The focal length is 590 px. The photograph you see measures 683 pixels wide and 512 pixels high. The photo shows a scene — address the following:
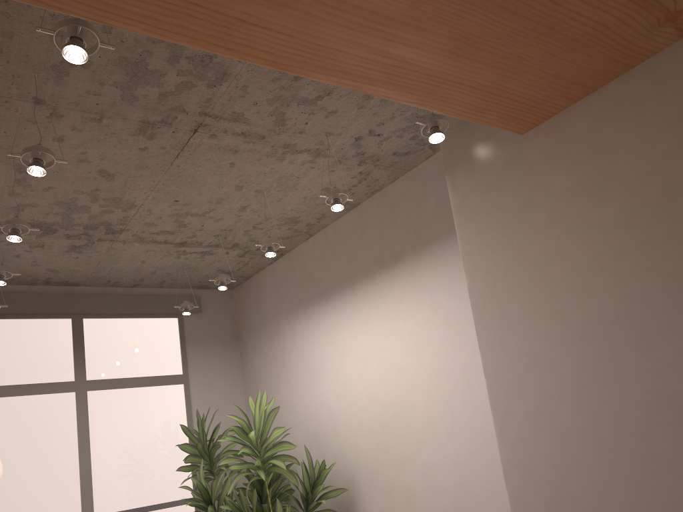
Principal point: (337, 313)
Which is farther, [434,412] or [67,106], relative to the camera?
[434,412]

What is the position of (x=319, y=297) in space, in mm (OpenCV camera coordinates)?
(-156, -134, 5082)

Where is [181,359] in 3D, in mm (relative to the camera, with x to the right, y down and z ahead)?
(-1585, 467, 6000)

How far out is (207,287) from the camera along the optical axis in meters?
6.29

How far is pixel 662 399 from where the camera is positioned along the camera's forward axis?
201 cm

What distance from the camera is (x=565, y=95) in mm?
2207

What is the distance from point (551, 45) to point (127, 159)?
243cm

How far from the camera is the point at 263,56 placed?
1734 millimetres

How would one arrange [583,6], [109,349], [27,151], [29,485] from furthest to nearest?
[109,349] > [29,485] > [27,151] > [583,6]

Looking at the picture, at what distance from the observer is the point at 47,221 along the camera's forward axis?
4.08 metres

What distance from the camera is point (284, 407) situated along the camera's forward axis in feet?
18.3

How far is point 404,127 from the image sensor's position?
11.5 ft

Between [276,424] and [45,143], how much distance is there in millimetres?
3401

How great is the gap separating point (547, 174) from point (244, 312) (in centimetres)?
436

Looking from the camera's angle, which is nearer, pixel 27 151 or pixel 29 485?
pixel 27 151

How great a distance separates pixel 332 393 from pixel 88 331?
245cm

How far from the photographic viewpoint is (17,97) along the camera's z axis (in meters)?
2.71

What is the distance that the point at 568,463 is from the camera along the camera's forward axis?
2.30 m

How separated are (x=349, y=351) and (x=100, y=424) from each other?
98.0 inches

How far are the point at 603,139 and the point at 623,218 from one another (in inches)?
12.2

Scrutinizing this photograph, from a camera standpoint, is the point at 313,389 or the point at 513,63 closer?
the point at 513,63

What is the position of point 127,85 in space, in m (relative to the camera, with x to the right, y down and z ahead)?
(-0.98, -1.06, 2.75)

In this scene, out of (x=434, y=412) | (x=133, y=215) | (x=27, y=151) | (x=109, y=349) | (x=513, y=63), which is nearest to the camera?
(x=513, y=63)
